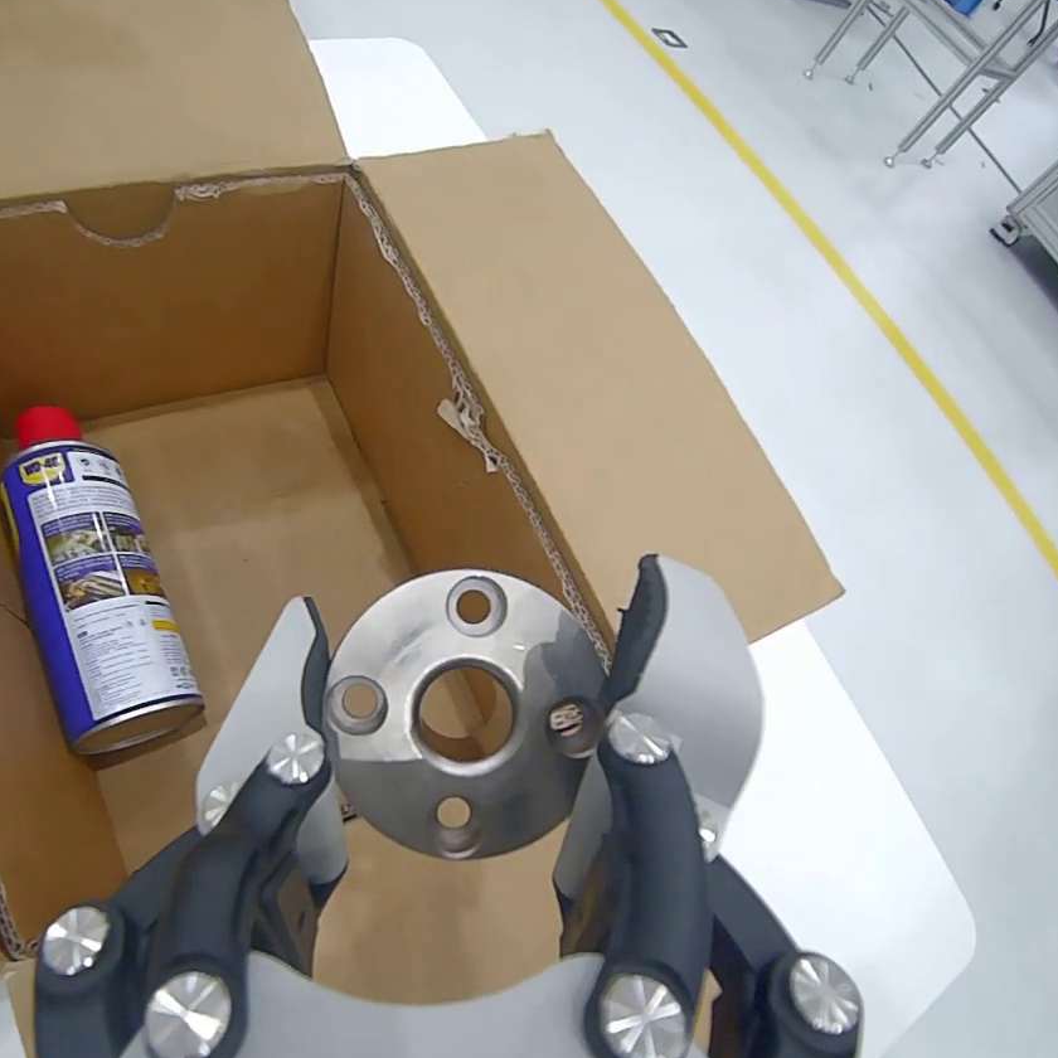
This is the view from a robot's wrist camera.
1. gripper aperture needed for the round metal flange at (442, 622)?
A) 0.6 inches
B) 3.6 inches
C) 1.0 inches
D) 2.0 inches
D)
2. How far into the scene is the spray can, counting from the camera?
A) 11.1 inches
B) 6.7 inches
A)
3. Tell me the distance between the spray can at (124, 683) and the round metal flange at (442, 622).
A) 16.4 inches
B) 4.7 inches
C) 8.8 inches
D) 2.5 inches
C)
